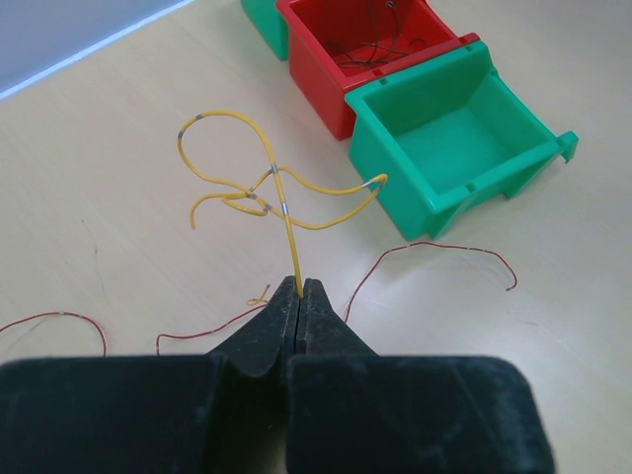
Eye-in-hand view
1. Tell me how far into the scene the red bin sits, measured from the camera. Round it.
35 cm
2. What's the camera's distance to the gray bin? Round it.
gray bin not found
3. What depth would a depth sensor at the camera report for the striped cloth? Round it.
can't see any striped cloth
